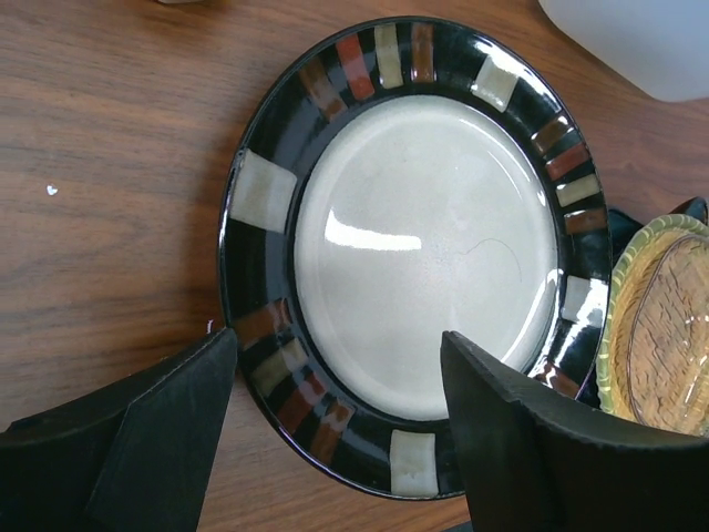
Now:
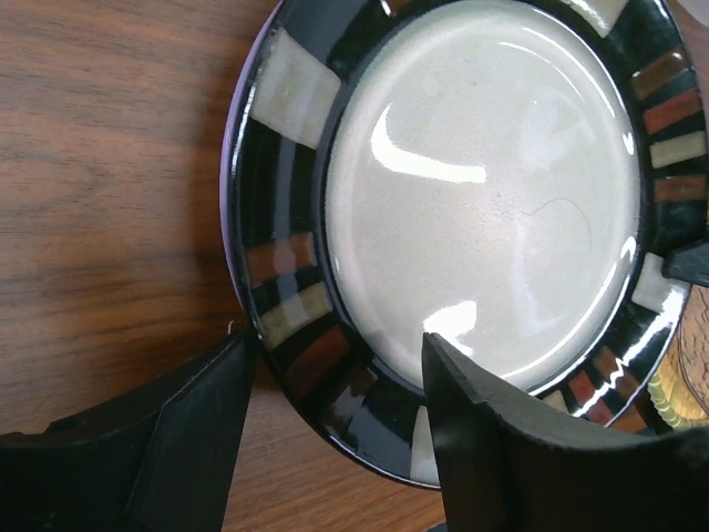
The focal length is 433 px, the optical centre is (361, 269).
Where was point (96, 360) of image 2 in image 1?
[128, 372]
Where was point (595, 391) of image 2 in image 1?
hidden
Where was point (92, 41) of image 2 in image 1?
[141, 131]
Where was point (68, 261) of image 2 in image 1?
[112, 292]
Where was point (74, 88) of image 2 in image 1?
[126, 165]
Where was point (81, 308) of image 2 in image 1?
[119, 330]
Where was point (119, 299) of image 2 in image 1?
[148, 324]
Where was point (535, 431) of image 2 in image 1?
on the gripper
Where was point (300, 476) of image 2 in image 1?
[290, 482]
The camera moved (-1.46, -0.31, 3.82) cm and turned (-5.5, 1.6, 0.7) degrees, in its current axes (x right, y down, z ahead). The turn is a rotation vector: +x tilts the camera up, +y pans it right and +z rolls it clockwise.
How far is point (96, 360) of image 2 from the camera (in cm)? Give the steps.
Match in image 1: (128, 372)
Lens distortion: small
With the camera's turn undone = (128, 372) rotated by (5.5, -1.6, -0.7) degrees = (118, 333)
Shift in y = 333 - 360 = -27 px
Pixels from centre = 333 - 269 = 64 px
Depth = (focal length × move down - pixels from centre × move ahead) / shift = (433 × (-0.31) - 64 × 3.82) / (-27) = (-134.23 - 244.48) / (-27) = -378.71 / (-27) = 14.0 cm
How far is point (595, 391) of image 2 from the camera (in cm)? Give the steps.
Match in image 1: hidden, so can't triangulate
Estimated depth ≈ 19.8 cm
